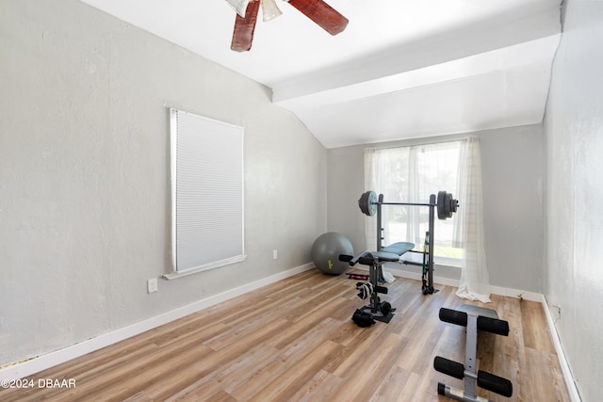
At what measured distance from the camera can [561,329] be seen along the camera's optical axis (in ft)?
6.56

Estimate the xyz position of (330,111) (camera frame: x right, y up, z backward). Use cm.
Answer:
(41, 127, -387)

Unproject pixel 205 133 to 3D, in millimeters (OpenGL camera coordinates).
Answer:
(-991, 703, -2814)

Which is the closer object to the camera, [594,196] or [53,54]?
[594,196]

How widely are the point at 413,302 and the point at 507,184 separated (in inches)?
71.6

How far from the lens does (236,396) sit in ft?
5.27

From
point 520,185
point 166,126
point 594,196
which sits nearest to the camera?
point 594,196

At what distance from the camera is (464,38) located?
7.61ft

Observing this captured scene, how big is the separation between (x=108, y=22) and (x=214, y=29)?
2.63 ft

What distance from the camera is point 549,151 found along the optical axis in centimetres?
255

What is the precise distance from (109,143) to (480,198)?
153 inches

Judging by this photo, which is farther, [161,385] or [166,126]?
[166,126]

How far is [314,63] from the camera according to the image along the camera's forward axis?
9.60 feet

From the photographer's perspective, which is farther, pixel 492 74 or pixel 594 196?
pixel 492 74

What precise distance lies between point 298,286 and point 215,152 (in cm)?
194

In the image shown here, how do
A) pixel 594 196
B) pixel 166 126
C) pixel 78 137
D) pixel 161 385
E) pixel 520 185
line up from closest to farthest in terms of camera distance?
pixel 594 196 → pixel 161 385 → pixel 78 137 → pixel 166 126 → pixel 520 185

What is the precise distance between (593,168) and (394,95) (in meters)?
2.38

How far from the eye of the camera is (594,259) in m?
1.20

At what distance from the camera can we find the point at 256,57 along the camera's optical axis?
2.83 m

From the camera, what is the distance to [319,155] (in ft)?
15.2

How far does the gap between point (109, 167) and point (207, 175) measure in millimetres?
865

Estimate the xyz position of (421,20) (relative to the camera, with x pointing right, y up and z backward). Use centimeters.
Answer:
(97, 146, -219)

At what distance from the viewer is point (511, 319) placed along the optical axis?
2.63m
